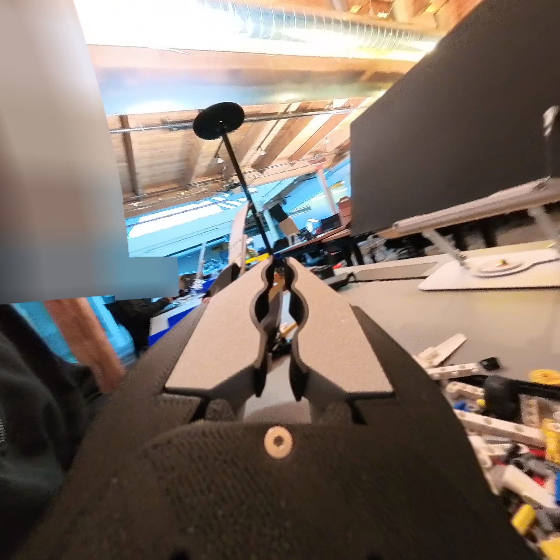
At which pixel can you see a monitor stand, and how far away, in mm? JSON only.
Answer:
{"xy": [484, 272], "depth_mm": 417}

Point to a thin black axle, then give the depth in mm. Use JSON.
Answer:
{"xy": [242, 178], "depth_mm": 1851}

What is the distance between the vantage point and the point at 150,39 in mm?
1748

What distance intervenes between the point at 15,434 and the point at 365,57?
177.85 inches

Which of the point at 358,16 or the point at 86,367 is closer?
the point at 86,367

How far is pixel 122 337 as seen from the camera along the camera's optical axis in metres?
4.875

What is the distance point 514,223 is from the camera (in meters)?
3.011

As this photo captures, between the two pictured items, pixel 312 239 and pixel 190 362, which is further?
pixel 312 239

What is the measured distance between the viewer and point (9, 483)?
0.530 feet

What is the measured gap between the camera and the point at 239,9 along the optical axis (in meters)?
1.845

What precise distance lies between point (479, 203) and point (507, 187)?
33 mm

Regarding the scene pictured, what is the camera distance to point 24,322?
0.268 meters

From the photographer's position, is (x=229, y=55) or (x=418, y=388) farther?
(x=229, y=55)

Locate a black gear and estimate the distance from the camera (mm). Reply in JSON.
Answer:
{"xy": [218, 120], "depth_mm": 1712}

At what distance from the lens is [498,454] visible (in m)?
0.158

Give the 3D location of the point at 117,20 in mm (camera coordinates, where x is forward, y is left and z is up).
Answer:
(1553, 1071, 1715)

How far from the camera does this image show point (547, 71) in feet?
0.925

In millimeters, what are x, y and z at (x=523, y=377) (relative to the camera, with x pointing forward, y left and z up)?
(212, -220, -88)

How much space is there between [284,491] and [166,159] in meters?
6.001

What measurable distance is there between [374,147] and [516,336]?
43.5 centimetres
